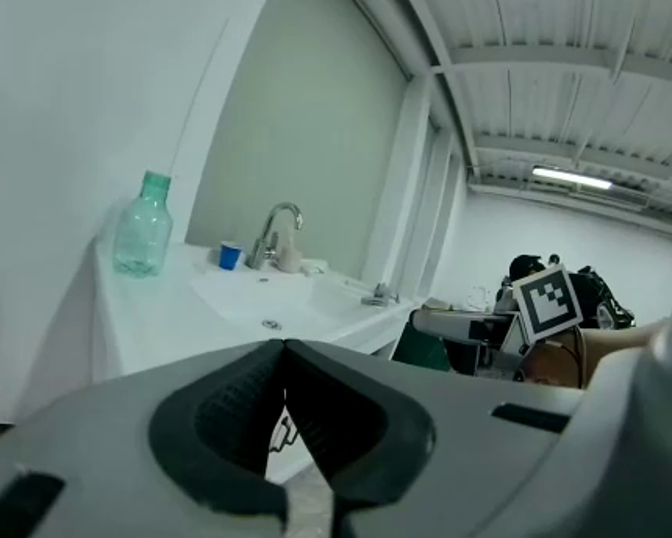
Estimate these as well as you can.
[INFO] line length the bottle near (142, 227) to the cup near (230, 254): 0.29 m.
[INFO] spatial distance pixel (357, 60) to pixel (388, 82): 0.48 m.
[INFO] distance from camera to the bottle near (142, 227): 0.39 m.
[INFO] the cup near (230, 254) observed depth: 0.67 m.
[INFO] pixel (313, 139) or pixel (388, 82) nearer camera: Pixel (313, 139).
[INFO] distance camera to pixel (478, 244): 3.82 m.
